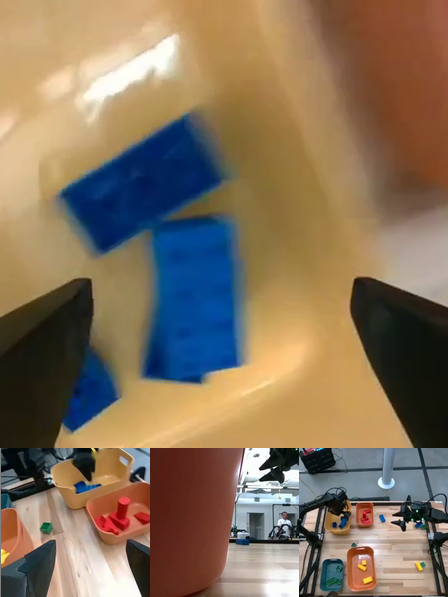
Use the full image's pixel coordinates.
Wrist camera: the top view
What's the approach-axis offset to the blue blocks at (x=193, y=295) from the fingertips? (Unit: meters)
0.048 meters
